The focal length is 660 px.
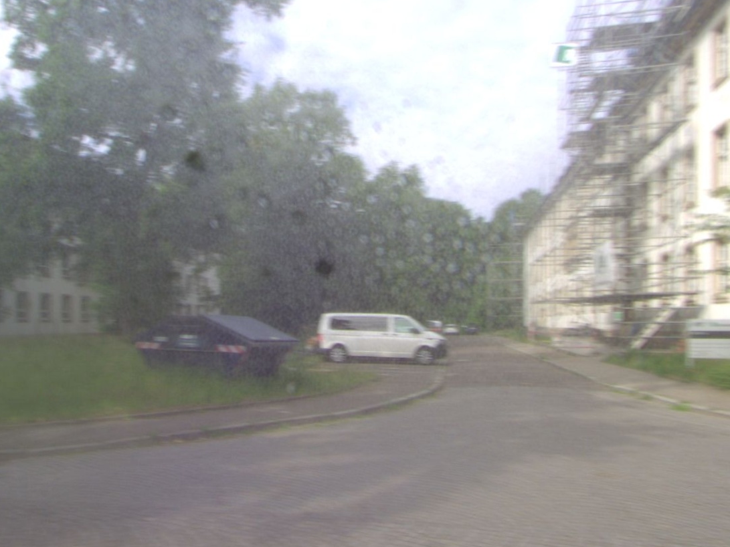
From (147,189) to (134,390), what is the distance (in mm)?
19038

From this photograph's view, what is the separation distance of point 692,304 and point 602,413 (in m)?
16.5

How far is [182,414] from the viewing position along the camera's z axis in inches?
432

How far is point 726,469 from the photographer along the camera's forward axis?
7.35 meters

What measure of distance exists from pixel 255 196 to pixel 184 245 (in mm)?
22123

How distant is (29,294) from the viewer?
154 ft

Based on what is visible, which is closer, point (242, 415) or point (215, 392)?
point (242, 415)

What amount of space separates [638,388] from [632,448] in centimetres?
871

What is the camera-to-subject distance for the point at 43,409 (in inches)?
399

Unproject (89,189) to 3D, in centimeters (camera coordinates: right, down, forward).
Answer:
(-1286, -382, 2946)

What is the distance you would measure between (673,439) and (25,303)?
48.0 m

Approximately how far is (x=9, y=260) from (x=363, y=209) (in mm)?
30390

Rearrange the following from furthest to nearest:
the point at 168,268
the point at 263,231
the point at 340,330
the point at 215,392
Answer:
the point at 263,231
the point at 168,268
the point at 340,330
the point at 215,392

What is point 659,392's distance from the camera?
15453 mm

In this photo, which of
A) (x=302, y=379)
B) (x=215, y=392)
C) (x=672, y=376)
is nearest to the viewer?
(x=215, y=392)

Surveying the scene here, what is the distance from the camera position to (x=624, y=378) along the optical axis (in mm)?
19237

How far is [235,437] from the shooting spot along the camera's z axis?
9339mm

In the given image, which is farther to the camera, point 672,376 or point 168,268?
point 168,268

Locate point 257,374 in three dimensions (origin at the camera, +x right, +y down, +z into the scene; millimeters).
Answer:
(-2257, 2019, 13431)

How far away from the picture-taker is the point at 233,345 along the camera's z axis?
1320 cm

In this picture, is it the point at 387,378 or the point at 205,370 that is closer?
the point at 205,370

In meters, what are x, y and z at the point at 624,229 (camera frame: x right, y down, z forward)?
(13.33, -2.14, 37.02)

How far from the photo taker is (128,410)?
1053 cm
